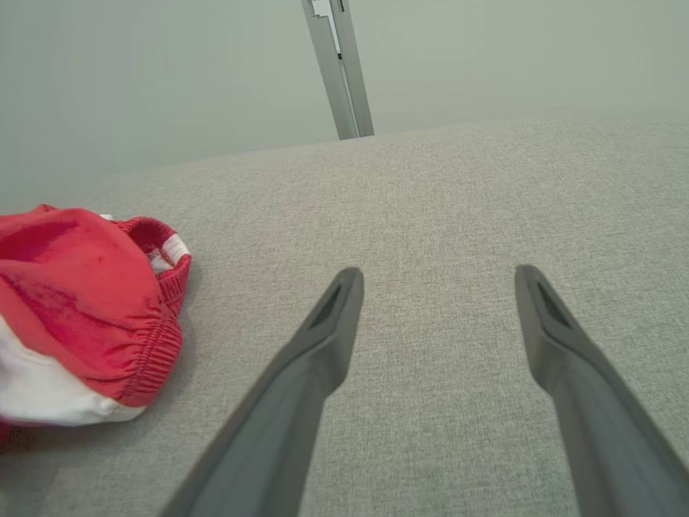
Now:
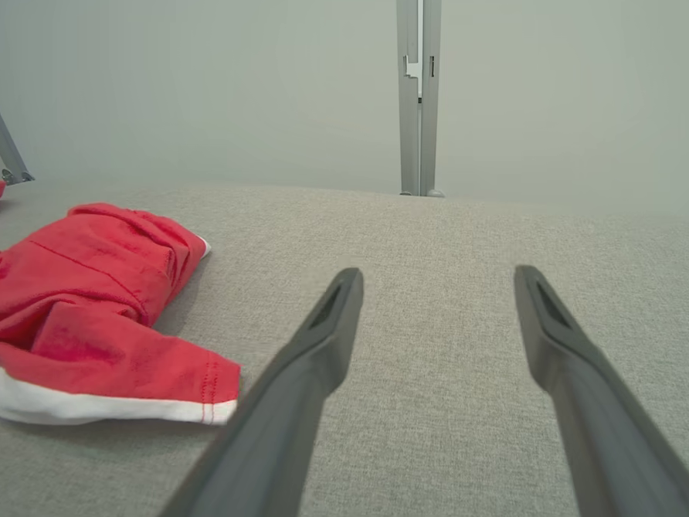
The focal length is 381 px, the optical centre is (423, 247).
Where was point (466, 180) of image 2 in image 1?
[405, 118]
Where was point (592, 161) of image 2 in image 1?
[528, 71]
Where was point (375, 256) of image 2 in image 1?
[308, 201]
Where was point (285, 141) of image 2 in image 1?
[205, 117]
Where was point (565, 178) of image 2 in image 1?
[504, 95]
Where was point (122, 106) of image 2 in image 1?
[19, 118]
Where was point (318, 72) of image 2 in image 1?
[219, 32]
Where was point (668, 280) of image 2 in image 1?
[611, 160]
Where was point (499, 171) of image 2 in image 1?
[436, 102]
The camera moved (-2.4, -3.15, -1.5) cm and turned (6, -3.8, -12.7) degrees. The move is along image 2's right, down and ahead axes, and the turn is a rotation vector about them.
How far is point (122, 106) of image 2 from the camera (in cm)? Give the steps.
Same point in image 1: (19, 118)
Lens distortion: too large to triangulate
Depth by eye ≈ 76.4 cm
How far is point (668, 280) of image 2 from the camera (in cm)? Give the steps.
Same point in image 1: (611, 160)
Lens distortion: small
With the camera's turn undone = (611, 160) rotated by (-6, 3.8, 12.7) degrees = (651, 245)
Parallax in y = 245 - 280 = -35 px
Pixels from centre = 245 - 247 = -2 px
Depth = (focal length × move down - pixels from centre × move ahead) / parallax = (381 × (-3.15) - (-2) × (-1.5)) / (-35) = (-1200.15 - 3) / (-35) = -1203.15 / (-35) = 34.4 cm
